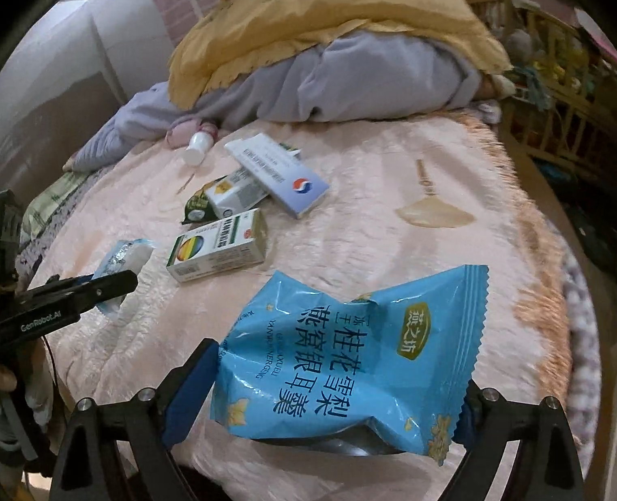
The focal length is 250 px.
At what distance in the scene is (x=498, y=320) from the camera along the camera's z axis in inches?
5.01

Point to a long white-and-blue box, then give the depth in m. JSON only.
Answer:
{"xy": [279, 172], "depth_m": 0.255}

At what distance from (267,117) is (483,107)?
377 mm

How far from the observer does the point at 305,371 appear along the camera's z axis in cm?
8.9

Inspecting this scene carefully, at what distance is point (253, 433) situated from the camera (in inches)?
2.92

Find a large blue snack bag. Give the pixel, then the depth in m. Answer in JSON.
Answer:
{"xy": [352, 358], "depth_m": 0.087}

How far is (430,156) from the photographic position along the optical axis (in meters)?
0.25

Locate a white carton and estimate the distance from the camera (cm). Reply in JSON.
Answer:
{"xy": [234, 194], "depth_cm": 26.7}

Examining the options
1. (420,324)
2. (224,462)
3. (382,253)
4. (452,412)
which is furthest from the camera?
(382,253)

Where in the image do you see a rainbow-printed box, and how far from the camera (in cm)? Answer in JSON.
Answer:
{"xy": [218, 245], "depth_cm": 22.4}

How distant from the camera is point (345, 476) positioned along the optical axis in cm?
9.3

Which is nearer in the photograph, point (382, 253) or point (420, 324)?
point (420, 324)

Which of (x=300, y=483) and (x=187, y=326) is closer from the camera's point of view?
(x=300, y=483)

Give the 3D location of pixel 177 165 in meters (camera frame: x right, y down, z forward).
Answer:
(-0.274, -0.182, 0.453)

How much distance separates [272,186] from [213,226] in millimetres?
73

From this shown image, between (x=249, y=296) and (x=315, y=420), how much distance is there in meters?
0.14

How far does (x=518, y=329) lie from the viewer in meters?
0.12

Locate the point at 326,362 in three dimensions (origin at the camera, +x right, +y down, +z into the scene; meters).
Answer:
(0.007, 0.043, 0.090)

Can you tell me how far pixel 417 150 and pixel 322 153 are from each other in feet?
0.43

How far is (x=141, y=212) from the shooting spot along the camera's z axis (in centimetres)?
38.6

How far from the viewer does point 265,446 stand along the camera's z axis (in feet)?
0.37
